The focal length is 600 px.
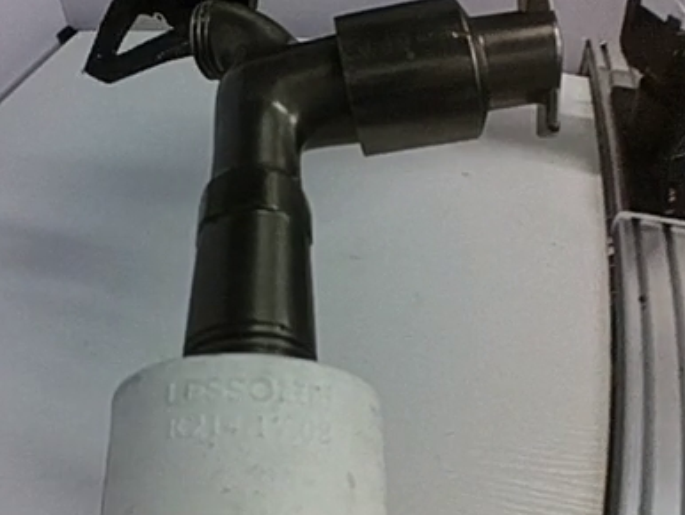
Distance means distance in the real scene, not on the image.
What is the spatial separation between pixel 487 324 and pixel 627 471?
14.6 cm

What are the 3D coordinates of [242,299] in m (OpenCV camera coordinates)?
(-0.014, 0.006, 0.085)

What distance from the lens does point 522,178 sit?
53.9 cm

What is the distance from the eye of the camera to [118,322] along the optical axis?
0.43 metres

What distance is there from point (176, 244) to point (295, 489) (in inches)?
17.51

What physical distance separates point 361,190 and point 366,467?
46.2 centimetres

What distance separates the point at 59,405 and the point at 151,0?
278 mm

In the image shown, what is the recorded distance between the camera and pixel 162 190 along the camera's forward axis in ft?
1.75

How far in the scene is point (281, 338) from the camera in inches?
3.23

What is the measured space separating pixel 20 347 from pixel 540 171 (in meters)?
0.48

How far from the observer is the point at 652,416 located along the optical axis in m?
0.36

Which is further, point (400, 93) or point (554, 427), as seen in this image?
point (554, 427)

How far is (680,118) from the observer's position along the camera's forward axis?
48.6 centimetres

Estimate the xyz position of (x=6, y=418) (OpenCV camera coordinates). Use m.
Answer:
(-0.235, 0.115, 0.371)

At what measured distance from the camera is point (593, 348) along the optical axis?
413 millimetres

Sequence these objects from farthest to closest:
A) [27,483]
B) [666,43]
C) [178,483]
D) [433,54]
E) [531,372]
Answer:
[666,43]
[531,372]
[27,483]
[433,54]
[178,483]

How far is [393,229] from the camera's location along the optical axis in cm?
49.5

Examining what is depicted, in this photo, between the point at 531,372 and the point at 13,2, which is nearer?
the point at 531,372

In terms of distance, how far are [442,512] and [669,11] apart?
0.41 m

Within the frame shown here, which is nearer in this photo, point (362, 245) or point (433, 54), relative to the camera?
point (433, 54)

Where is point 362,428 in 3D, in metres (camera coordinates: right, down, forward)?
(0.003, 0.022, 0.076)

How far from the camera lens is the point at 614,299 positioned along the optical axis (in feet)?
1.46

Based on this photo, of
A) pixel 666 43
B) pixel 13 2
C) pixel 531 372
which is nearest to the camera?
pixel 531 372
